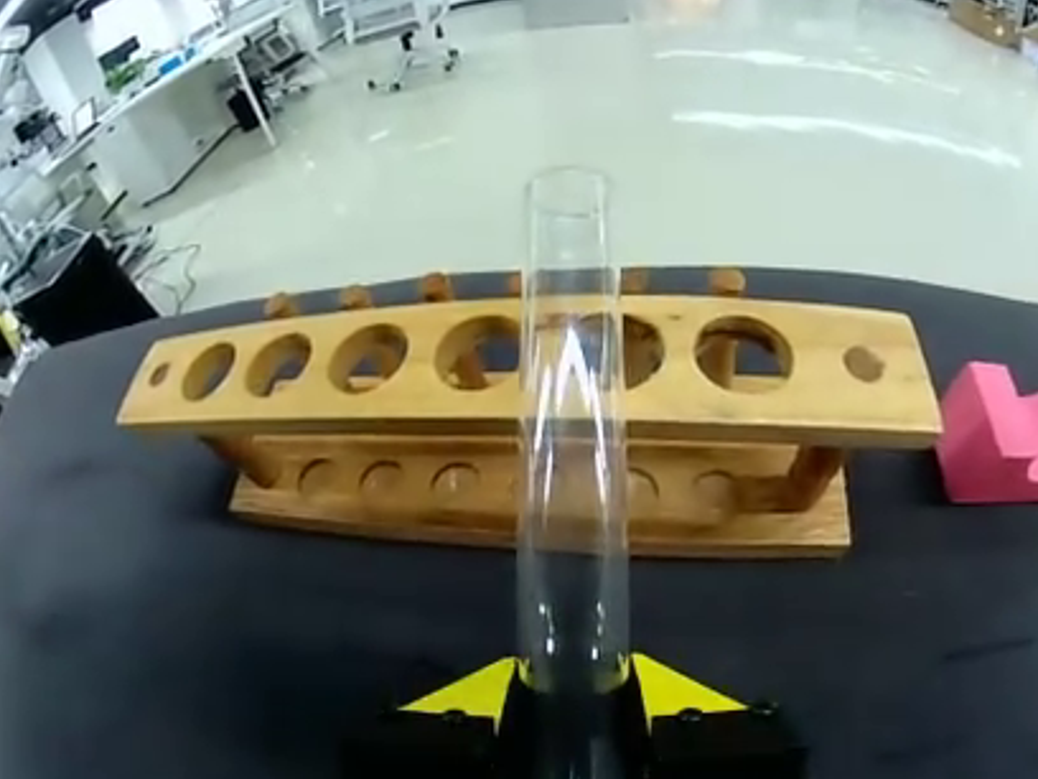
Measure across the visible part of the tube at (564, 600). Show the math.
Real size ≈ 2.0 cm
Edges: (520, 600), (627, 600)
Size in the image = 627 − 520 = 107 px
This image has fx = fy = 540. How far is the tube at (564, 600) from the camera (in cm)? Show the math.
Depth = focal length × real size ÷ size in the image = 540 × 2.0 ÷ 107 = 10.1 cm
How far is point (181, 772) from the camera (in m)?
0.15
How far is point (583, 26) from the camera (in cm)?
266.5
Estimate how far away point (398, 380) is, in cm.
11.8
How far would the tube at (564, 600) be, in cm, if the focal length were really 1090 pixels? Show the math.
Depth = focal length × real size ÷ size in the image = 1090 × 2.0 ÷ 107 = 20.4 cm
